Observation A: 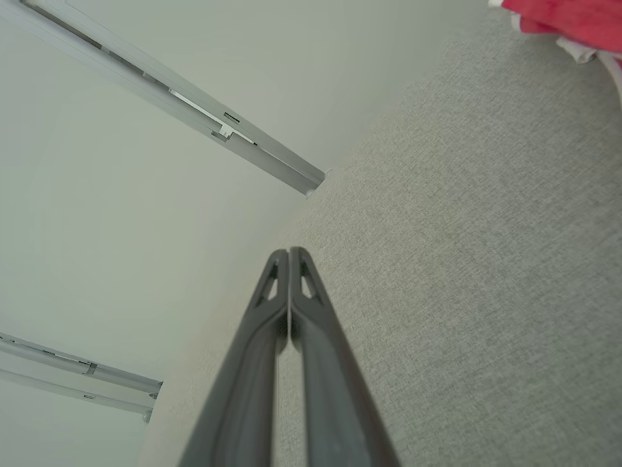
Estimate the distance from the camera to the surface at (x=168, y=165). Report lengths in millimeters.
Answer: 704mm
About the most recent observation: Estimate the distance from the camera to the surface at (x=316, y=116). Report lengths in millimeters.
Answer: 669mm
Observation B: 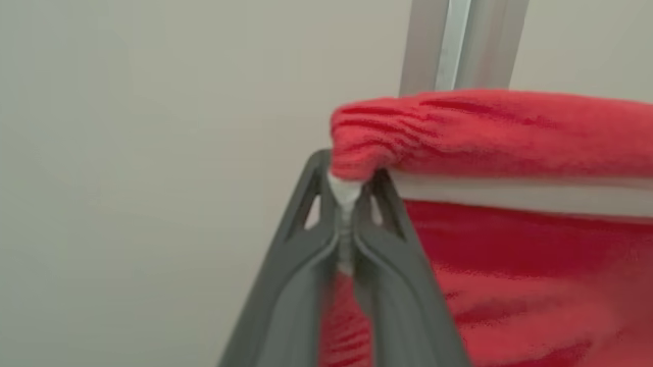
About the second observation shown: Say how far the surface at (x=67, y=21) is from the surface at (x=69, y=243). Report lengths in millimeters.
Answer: 152mm
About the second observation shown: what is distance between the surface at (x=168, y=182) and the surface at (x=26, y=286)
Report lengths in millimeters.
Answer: 126mm
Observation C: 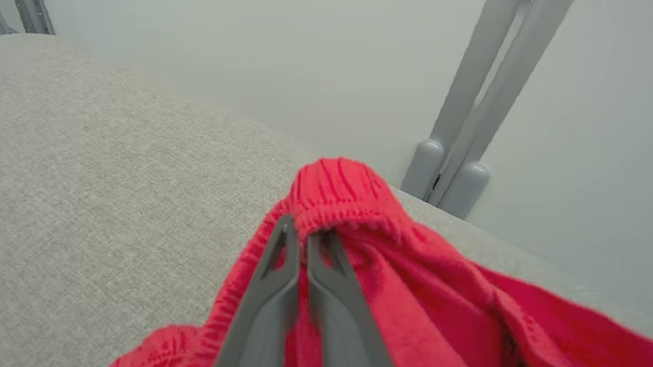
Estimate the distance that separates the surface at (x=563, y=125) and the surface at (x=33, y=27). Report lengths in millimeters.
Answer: 1156mm
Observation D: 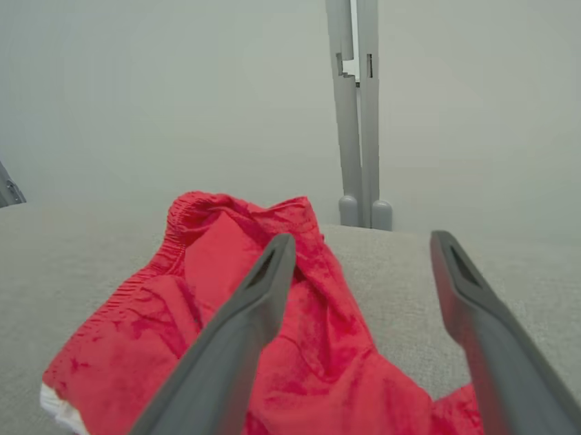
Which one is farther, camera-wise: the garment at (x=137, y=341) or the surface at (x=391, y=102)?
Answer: the surface at (x=391, y=102)
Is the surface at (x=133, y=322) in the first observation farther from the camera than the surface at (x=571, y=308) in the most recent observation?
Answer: yes
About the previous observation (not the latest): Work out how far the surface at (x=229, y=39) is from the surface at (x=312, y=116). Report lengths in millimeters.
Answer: 199mm
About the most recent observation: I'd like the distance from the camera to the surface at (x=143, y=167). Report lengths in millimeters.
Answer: 864mm
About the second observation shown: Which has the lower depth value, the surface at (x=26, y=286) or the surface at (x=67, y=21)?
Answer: the surface at (x=67, y=21)
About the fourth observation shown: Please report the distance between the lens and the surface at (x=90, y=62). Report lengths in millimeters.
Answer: 765mm
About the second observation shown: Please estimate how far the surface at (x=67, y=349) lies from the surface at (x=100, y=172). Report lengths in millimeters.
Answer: 148mm
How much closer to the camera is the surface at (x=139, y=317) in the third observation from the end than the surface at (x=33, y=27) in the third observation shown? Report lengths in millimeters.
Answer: 472mm
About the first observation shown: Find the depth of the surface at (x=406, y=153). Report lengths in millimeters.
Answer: 287mm
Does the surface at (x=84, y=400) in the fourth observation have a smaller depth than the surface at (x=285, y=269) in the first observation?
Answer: no
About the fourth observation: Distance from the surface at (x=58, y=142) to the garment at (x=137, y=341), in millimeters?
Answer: 926mm
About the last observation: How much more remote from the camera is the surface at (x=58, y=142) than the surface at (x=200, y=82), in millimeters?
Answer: 252mm
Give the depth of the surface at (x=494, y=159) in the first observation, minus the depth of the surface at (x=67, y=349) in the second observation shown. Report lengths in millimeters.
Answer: -173mm
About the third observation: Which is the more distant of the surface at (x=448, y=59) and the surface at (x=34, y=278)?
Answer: the surface at (x=448, y=59)
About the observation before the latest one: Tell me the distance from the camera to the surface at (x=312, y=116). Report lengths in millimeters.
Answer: 625mm
